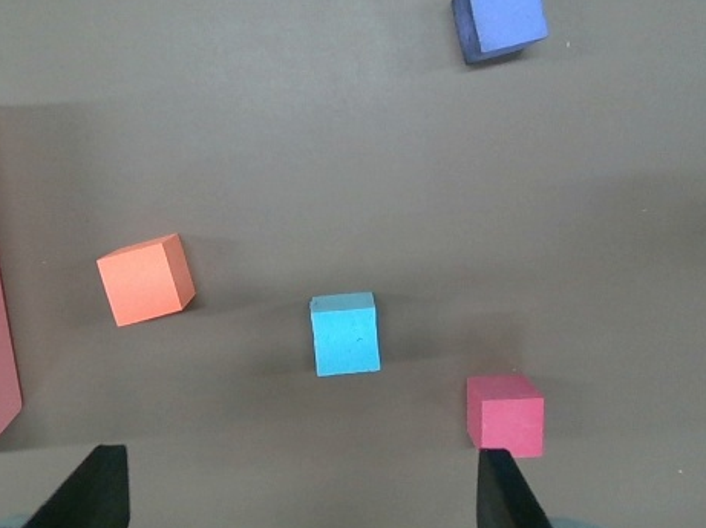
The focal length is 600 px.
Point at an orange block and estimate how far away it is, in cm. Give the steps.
Pixel: (146, 276)
Opposite edges: (106, 291), (188, 269)
Size in the image = √((188 - 106)² + (291 - 269)²) = 85 px
True size ≈ 7.4 cm
Distance = focal length × true size / size in the image = 600 × 7.4 / 85 = 52.2 cm
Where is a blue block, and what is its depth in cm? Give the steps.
Pixel: (343, 319)
Opposite edges: (341, 294), (348, 372)
Size in the image = √((348 - 341)² + (372 - 294)²) = 78 px
True size ≈ 7.3 cm
Distance = focal length × true size / size in the image = 600 × 7.3 / 78 = 56.2 cm
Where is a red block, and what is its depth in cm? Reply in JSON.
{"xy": [503, 403], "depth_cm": 54.7}
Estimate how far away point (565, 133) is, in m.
0.57
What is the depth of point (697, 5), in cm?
55.6
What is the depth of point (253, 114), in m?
0.56
